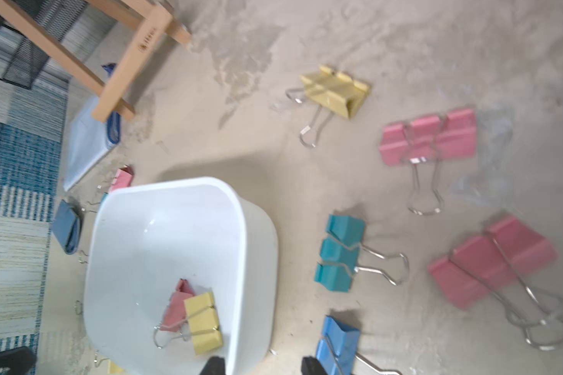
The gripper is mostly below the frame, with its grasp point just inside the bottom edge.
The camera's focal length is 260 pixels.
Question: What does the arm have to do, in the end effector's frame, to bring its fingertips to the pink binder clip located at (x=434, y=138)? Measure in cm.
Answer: 10.5 cm right / 6.2 cm up / 10.4 cm forward

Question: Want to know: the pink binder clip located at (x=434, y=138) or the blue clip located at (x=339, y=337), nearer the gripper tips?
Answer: The blue clip

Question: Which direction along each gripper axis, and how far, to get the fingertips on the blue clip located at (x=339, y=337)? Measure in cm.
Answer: 5.3 cm right / 5.6 cm down / 6.6 cm forward

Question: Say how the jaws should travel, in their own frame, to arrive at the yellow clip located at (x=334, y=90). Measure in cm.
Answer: 5.5 cm right / 8.6 cm up / 16.3 cm forward

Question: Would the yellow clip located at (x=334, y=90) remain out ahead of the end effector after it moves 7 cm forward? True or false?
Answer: True

